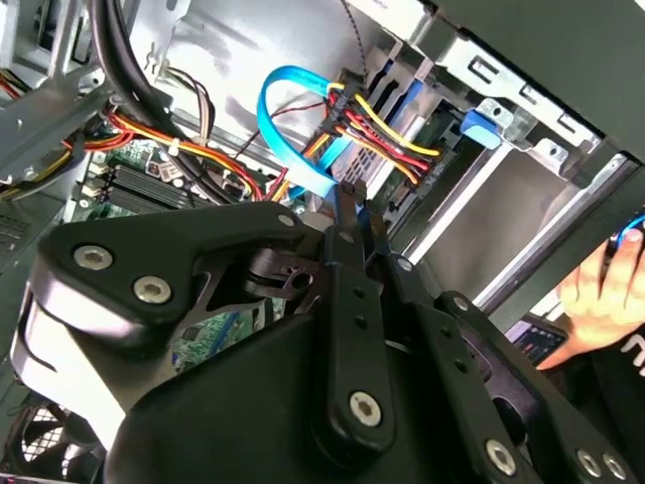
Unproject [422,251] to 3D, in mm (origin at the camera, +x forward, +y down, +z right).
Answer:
(204, 6, 52)

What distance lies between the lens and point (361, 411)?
0.063 m

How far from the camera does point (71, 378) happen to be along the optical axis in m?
0.071

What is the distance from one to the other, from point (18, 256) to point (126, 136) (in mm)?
110

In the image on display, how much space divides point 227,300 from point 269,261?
0.049 ft

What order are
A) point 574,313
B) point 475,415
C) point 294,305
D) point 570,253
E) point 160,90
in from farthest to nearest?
point 574,313 > point 160,90 > point 570,253 > point 294,305 > point 475,415

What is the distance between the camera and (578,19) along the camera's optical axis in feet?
0.436

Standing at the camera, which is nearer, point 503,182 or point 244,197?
point 503,182

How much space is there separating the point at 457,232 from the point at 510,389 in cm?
19.4

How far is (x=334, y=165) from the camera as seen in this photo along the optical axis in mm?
256

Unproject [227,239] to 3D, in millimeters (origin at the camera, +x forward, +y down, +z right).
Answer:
(94, 0, -22)

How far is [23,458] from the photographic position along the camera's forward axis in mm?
292

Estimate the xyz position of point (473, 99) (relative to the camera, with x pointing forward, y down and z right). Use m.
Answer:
(0.164, -0.058, 0.063)

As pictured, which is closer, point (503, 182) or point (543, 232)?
point (543, 232)

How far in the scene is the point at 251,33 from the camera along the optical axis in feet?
0.912

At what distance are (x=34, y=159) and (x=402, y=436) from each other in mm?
204

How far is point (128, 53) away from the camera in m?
0.172

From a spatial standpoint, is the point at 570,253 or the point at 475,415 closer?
the point at 475,415

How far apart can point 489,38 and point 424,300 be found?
0.092 metres

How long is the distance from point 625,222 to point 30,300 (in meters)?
0.221

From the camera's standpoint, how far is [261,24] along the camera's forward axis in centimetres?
27.5

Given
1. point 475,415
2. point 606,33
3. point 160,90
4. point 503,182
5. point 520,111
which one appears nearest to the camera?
point 475,415

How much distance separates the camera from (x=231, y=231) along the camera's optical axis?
0.096m
